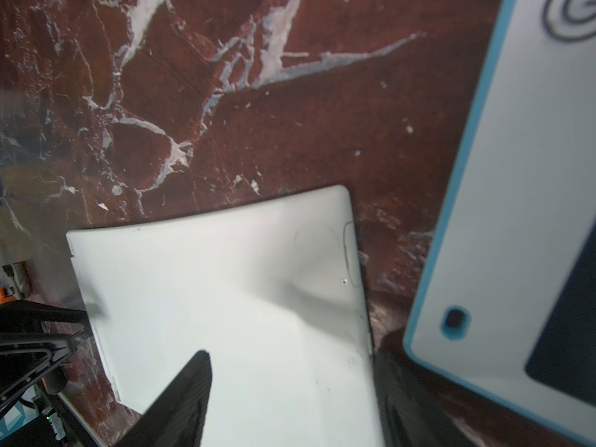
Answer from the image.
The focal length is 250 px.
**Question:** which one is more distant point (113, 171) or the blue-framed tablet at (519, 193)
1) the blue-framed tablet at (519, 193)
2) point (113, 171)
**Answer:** 2

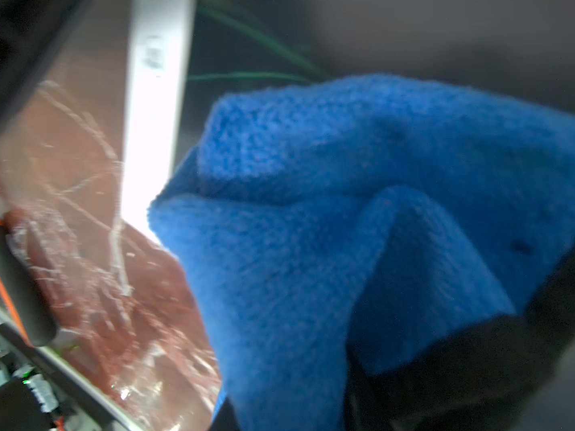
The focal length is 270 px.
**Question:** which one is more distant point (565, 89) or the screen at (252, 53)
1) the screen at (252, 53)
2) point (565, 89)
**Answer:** 1

